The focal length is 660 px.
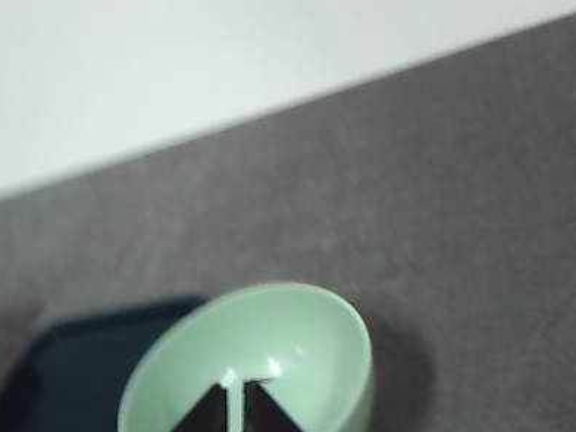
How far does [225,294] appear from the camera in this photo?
1.617ft

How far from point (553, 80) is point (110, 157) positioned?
1.645ft

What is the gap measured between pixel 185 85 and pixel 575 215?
0.461 m

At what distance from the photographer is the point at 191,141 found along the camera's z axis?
773 millimetres

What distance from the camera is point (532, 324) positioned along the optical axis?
1.213 feet

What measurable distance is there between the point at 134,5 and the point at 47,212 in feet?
0.832

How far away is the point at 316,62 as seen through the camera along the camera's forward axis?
0.722m

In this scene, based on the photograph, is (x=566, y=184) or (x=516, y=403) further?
(x=566, y=184)

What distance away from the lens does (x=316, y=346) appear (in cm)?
37.7

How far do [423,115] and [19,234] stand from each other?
17.91 inches

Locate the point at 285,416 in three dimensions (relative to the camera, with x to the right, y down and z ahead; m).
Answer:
(0.000, 0.032, 0.106)

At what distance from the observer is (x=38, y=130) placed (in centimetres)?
80.8

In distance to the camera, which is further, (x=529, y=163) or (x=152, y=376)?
(x=529, y=163)

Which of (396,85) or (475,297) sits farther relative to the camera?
(396,85)

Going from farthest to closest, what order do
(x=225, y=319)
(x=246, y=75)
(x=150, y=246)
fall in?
1. (x=246, y=75)
2. (x=150, y=246)
3. (x=225, y=319)

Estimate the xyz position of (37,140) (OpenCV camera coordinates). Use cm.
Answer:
(-31.4, -9.5, 81.6)

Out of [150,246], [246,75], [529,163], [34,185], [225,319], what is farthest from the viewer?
[34,185]

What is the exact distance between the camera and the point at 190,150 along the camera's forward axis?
750 mm

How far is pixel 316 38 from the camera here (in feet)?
2.325

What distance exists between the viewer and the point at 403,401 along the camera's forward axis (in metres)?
0.356

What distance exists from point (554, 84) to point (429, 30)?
16.3 cm

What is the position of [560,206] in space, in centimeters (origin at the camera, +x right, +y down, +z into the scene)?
(17.2, -0.6, 44.1)

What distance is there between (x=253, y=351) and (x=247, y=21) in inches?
16.57
